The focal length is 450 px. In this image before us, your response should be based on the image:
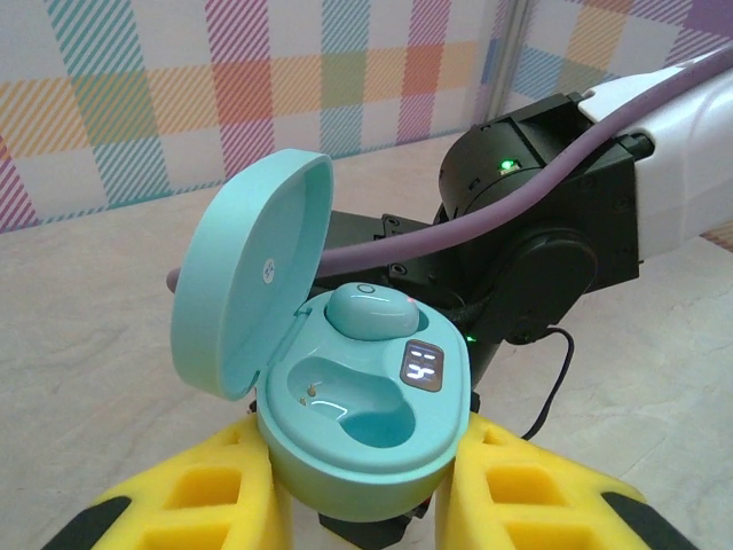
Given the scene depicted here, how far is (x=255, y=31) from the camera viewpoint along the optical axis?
24.66 inches

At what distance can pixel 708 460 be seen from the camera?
0.394 meters

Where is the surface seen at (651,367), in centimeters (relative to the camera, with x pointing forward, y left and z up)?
(47.2, -30.9, -9.6)

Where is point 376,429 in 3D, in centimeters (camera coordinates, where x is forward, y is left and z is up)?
(8.4, -0.3, -2.8)

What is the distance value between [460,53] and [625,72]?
0.292 m

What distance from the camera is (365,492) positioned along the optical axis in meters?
0.071

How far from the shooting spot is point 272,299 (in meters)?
0.098

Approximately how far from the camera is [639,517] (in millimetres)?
57

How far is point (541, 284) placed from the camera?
6.43 inches

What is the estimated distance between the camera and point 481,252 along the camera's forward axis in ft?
0.562

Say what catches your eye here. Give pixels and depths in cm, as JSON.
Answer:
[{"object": "lid", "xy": [246, 292], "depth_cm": 8.3}, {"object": "small display", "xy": [422, 368], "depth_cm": 9.2}]

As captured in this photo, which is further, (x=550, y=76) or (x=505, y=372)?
(x=550, y=76)

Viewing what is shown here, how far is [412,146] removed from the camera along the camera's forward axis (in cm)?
86.3

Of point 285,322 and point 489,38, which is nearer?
point 285,322

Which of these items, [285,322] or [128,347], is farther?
[128,347]

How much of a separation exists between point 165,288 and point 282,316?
45.3 cm

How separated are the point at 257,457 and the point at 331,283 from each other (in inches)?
4.83

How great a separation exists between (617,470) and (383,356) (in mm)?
387
